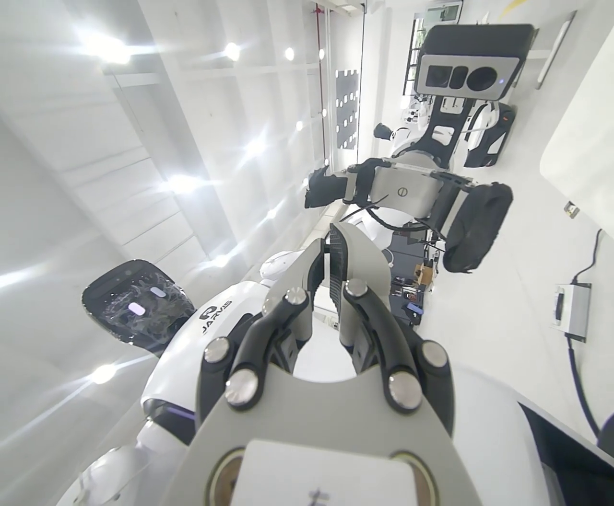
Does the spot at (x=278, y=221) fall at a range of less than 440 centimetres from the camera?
no
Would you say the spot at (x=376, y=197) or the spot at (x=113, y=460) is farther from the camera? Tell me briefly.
The spot at (x=113, y=460), by depth.
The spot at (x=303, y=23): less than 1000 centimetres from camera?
yes
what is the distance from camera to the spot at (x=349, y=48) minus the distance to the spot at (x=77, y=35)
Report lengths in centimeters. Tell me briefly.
Roughly 350 centimetres farther from the camera.
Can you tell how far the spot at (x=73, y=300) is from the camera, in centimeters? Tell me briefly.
311 centimetres.
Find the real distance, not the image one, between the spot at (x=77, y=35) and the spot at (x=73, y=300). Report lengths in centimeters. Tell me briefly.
363 centimetres
